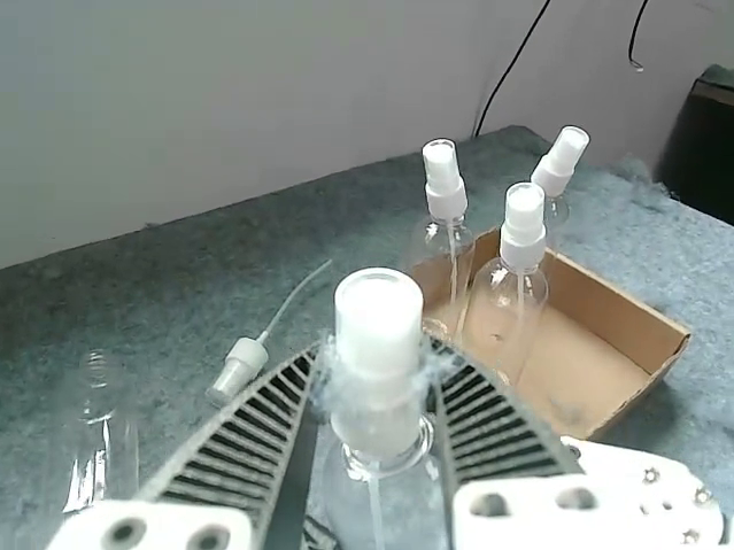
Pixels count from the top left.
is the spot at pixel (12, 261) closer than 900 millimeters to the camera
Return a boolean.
true
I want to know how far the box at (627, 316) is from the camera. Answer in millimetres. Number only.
405
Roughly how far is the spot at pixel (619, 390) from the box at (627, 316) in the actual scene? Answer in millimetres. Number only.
58
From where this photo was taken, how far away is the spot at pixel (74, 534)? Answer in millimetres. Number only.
71
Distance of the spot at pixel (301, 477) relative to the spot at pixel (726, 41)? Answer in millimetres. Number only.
1241
